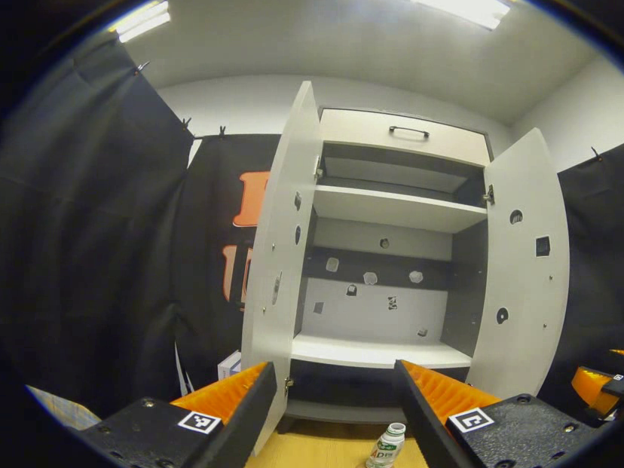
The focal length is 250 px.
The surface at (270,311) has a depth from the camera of 34.1 centimeters.
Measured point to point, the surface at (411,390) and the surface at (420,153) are 67.1 centimeters apart.
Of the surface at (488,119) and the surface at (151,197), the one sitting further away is the surface at (488,119).
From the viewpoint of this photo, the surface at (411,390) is 8.9 centimeters away.
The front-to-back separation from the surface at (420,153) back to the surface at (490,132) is 118.9 centimeters.
